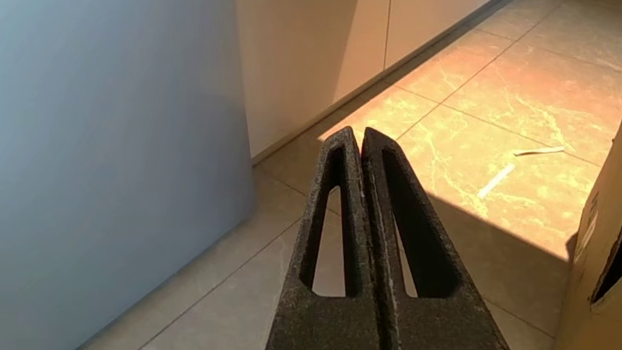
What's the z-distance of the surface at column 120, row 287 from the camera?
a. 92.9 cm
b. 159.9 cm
a
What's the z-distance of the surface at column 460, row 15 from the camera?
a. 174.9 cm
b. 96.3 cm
a
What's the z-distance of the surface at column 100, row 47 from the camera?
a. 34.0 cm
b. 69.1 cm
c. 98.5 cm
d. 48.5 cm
b
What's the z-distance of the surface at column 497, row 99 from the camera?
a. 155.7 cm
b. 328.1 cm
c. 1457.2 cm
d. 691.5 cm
a
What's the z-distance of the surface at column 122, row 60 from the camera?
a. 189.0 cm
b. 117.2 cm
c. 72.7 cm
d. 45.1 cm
c
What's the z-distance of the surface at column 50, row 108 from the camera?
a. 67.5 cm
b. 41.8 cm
a
